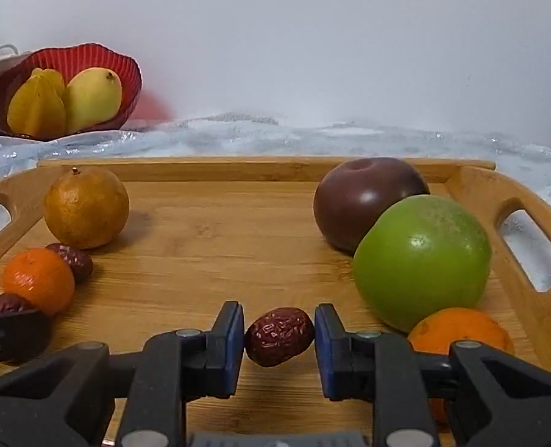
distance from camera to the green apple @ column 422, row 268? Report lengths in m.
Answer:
0.163
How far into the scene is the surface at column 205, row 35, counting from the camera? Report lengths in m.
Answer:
0.634
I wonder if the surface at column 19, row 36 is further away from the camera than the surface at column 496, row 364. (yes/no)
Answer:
yes
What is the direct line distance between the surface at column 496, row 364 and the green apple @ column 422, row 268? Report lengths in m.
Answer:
0.083
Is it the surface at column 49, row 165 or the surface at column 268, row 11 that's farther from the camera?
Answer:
surface at column 268, row 11
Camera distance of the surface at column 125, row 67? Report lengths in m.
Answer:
0.595
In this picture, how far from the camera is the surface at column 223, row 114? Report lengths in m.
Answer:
0.671
